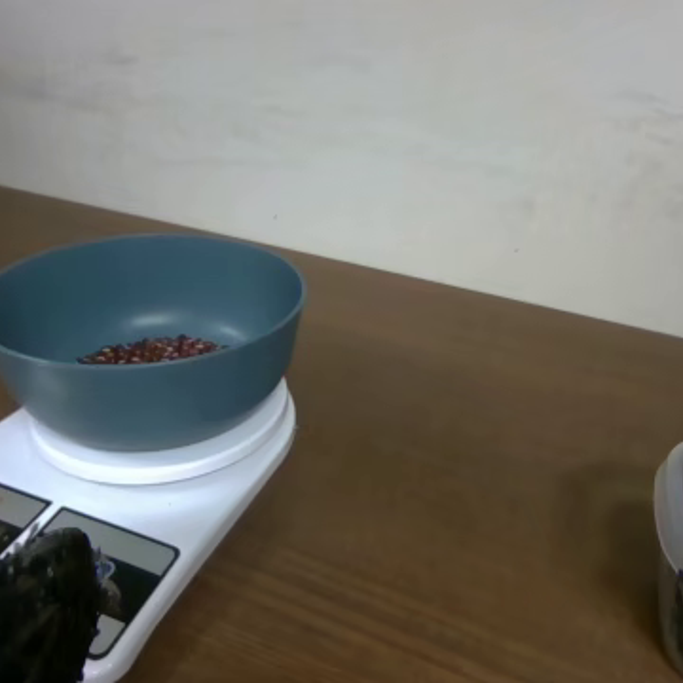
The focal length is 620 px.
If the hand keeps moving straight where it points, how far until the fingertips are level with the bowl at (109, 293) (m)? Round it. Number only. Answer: 0.30
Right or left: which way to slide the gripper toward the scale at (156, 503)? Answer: left
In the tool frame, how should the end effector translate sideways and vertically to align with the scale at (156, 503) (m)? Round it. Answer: left by 0.12 / down by 0.13
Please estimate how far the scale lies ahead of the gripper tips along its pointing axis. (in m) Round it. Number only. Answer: 0.17
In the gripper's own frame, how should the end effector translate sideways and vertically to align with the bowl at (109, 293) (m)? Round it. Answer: left by 0.19 / down by 0.06
